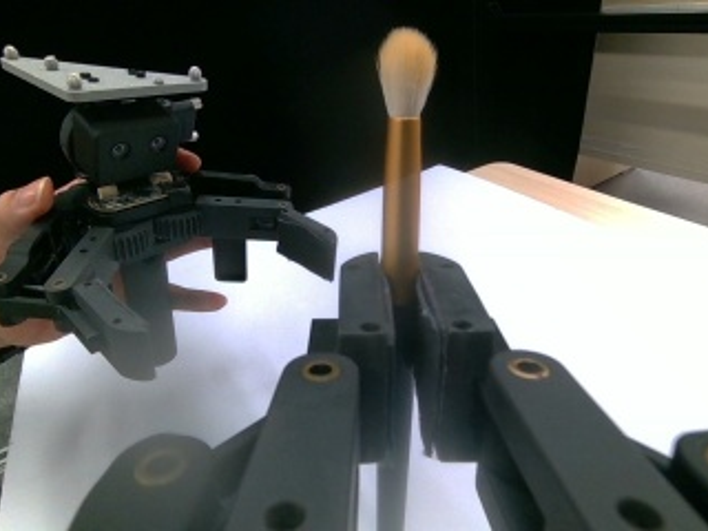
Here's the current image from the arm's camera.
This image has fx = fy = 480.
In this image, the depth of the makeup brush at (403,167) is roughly 3.6 in.
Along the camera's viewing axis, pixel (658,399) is 10.8 in out.
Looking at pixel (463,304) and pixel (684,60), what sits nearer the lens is pixel (463,304).
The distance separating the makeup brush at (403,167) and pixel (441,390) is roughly 1.6 in.
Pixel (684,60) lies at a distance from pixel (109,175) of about 62.6 in.
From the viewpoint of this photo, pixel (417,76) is 3.3 in away.
